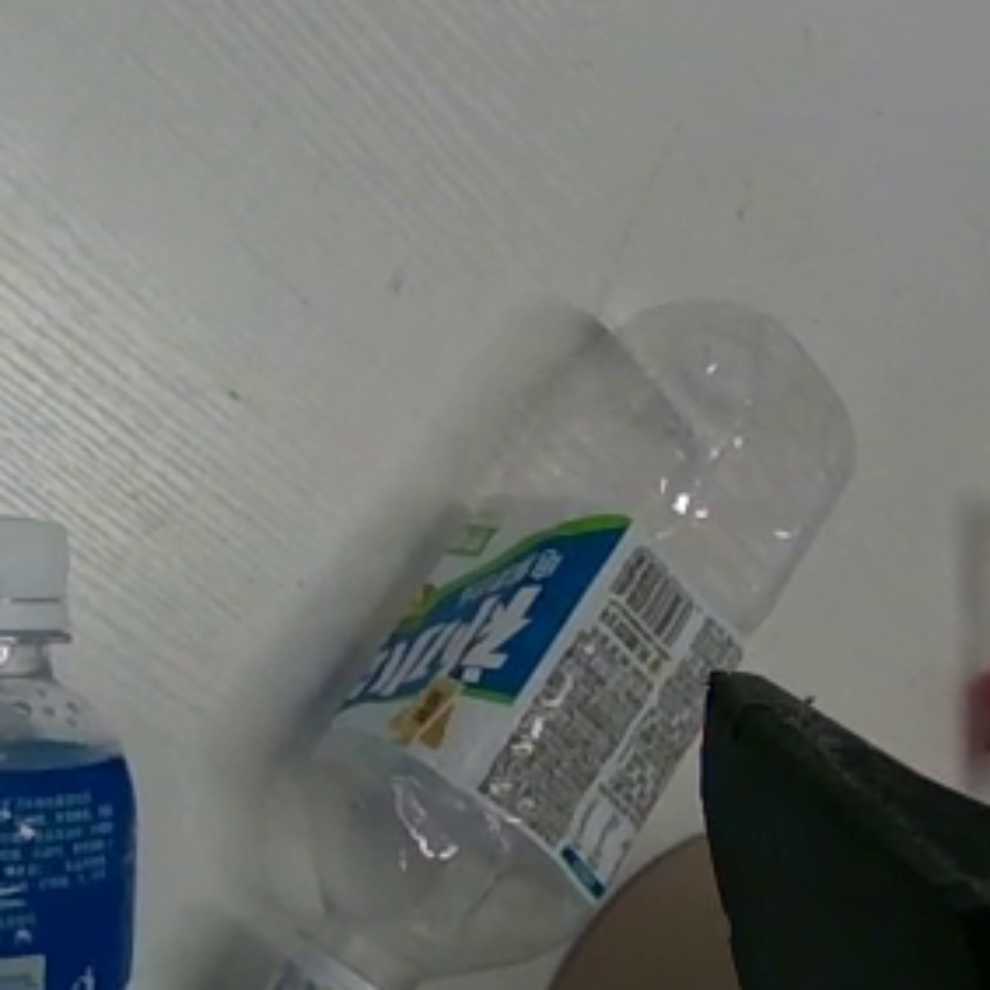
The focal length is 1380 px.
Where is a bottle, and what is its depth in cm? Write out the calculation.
Pixel: (498, 760)
Edge pixels: (418, 602), (673, 762)
Size in the image = sqrt((673 - 418)^2 + (762 - 602)^2) = 301 px
True size: about 6.8 cm
Distance from the camera = focal length * true size / size in the image = 1380 * 6.8 / 301 = 31.2 cm
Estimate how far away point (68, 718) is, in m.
0.252
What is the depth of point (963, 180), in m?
0.443
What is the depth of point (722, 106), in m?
0.386
